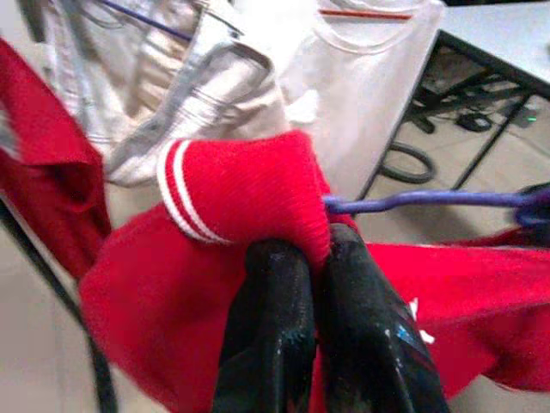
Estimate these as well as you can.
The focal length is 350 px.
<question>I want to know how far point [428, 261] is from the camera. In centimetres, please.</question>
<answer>10.3</answer>
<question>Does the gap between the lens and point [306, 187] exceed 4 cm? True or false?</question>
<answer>true</answer>
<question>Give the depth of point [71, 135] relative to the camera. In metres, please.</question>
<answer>0.332</answer>
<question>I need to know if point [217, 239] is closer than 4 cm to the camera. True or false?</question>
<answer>false</answer>
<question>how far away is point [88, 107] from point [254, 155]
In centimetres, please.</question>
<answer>49.2</answer>
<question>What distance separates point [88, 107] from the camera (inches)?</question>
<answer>19.0</answer>
